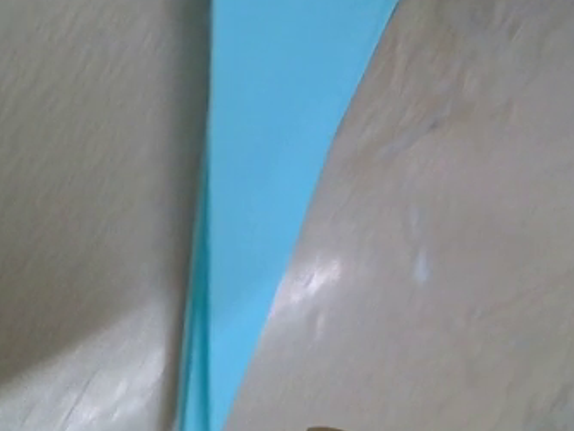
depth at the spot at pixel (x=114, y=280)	12.0 centimeters
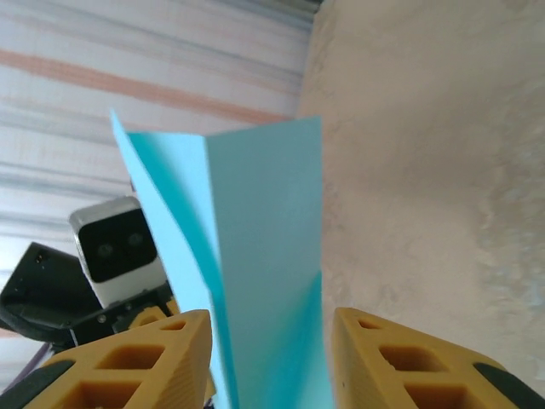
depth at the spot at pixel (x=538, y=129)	23.6 centimeters
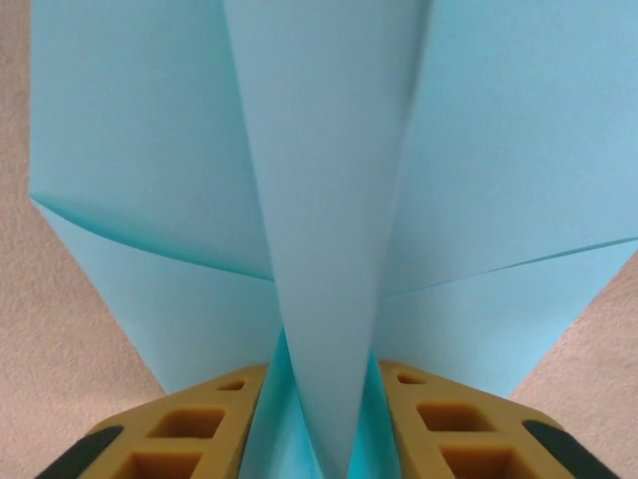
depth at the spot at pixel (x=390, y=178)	7.7 centimeters
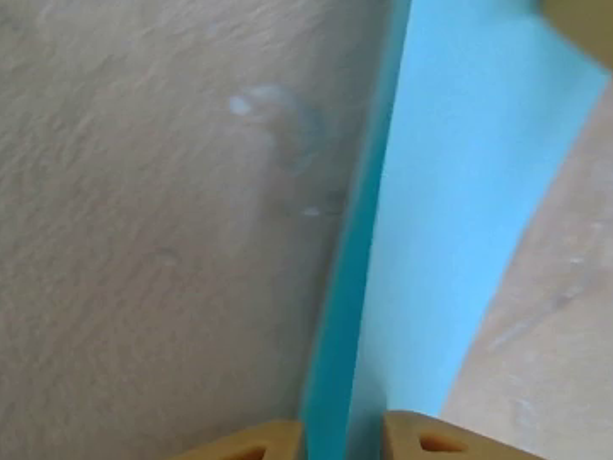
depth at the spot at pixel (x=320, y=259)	9.6 centimeters
